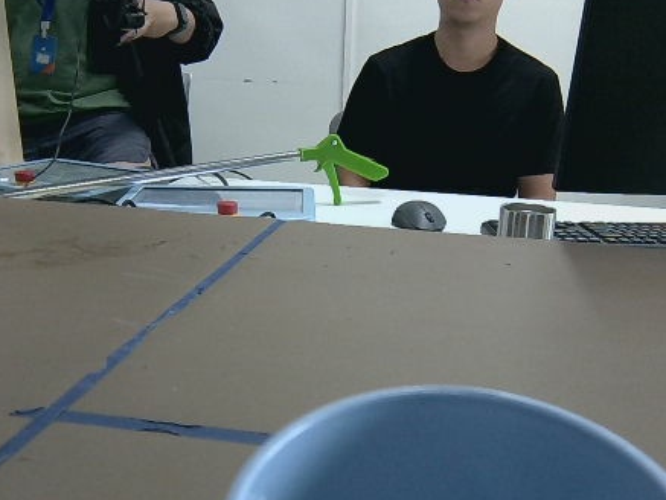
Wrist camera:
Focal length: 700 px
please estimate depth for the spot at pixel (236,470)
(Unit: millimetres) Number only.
297
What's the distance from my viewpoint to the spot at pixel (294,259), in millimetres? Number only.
596
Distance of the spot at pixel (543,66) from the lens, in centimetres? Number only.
153.2
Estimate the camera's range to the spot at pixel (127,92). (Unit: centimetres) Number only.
176.3
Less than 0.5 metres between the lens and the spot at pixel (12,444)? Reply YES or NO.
YES
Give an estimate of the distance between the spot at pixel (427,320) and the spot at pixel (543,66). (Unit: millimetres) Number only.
1219
